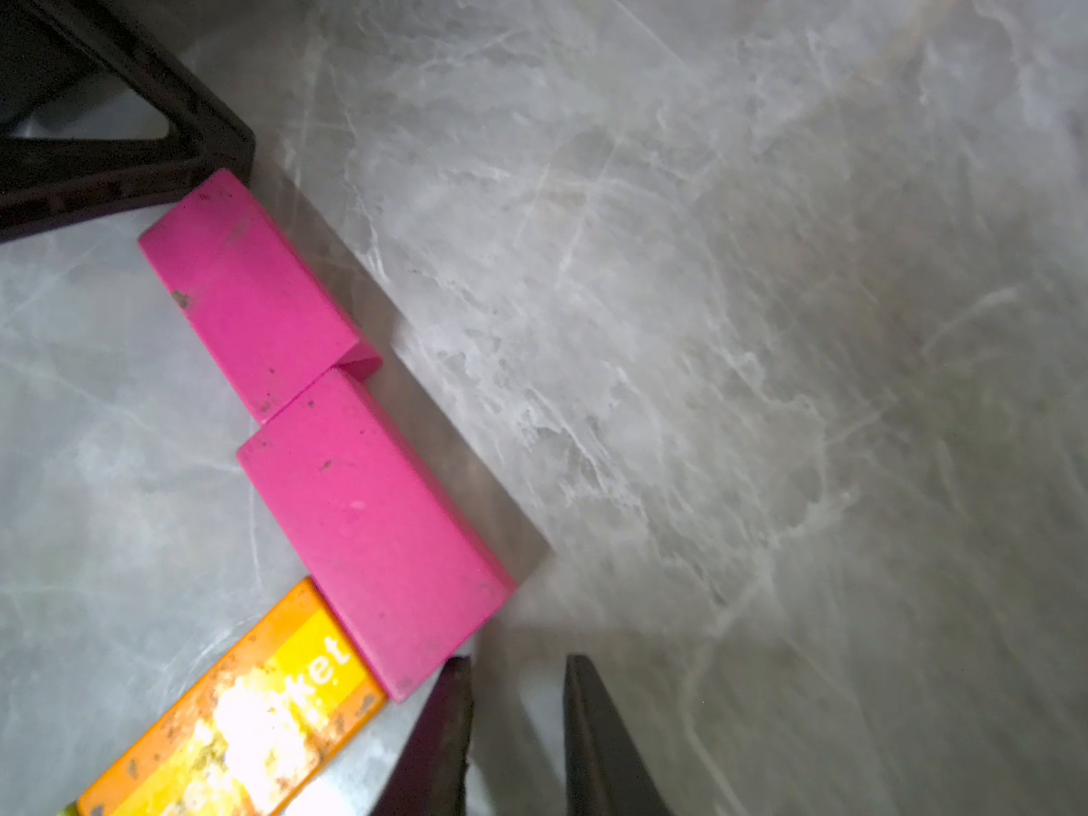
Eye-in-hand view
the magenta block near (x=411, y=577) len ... 5.9 cm.
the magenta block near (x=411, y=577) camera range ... 9.2 cm.
